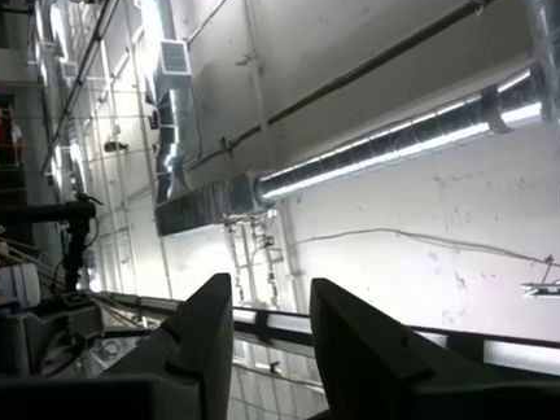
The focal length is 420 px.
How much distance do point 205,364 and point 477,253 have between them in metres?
2.226

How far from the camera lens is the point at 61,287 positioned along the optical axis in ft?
3.257

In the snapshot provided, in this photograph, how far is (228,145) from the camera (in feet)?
11.820

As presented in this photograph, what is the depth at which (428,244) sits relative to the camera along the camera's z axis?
2.262 metres

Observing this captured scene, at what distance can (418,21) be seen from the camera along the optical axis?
222.5 cm

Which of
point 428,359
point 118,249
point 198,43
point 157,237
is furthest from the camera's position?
point 118,249

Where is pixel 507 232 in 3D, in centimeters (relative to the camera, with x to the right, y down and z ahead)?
(100.4, 10.3, 196.2)

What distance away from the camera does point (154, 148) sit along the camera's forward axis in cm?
425.4

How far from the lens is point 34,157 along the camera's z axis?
4.500m

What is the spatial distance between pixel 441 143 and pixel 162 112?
8.944ft

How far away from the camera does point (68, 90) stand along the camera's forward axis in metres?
4.692

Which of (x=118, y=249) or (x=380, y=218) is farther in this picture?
(x=118, y=249)

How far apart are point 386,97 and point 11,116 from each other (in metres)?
4.012

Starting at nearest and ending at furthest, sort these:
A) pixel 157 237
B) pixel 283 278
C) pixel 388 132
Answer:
1. pixel 388 132
2. pixel 283 278
3. pixel 157 237

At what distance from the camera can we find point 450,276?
2.179 m

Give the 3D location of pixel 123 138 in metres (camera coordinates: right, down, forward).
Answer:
(-1.823, -0.839, 4.759)

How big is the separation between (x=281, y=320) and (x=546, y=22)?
4.975ft

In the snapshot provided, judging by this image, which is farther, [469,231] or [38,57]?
[38,57]

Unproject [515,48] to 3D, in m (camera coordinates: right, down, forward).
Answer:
(1.001, -0.690, 1.912)

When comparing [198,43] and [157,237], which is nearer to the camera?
[198,43]

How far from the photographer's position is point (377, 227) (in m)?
2.501

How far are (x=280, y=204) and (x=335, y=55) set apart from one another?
3.510 feet

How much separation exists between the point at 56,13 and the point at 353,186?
413.3cm
